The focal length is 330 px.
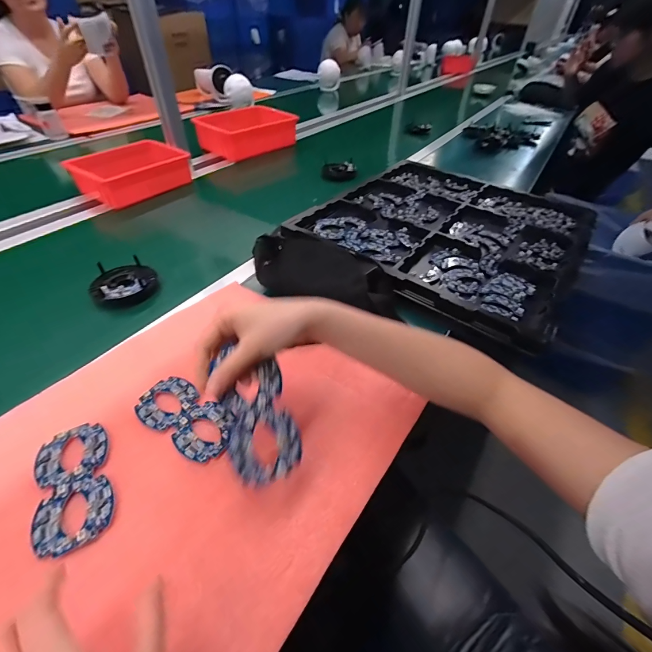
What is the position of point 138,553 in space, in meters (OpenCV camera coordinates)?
(-0.168, 0.204, 0.298)

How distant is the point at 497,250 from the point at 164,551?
715 millimetres

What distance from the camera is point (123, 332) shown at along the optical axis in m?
0.87

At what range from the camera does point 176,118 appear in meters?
0.88

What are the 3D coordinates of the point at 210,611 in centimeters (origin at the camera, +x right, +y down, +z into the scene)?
(-9.6, 23.8, 27.8)

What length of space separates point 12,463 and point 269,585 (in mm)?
313

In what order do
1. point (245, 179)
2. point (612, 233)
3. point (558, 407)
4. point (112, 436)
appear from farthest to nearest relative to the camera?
point (612, 233)
point (245, 179)
point (112, 436)
point (558, 407)

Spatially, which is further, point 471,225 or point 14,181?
point 14,181

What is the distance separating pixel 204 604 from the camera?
0.28m

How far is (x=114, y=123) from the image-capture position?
1.32 metres

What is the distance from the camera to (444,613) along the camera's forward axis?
1.438 ft

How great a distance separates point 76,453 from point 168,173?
2.431ft

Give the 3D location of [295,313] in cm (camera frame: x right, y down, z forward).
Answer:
(-2.9, -1.2, 31.6)

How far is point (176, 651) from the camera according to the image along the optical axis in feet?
0.84

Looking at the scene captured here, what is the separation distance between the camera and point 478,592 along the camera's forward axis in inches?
17.89

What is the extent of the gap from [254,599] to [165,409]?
22.0 centimetres

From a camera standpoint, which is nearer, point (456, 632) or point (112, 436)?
point (112, 436)

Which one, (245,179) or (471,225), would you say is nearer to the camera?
(471,225)

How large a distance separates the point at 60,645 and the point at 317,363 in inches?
13.08

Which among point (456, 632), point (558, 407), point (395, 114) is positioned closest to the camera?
point (558, 407)

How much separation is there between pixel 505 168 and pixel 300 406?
57.02 inches

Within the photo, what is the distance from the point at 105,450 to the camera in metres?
0.36

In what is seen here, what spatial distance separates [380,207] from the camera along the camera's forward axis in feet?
2.59
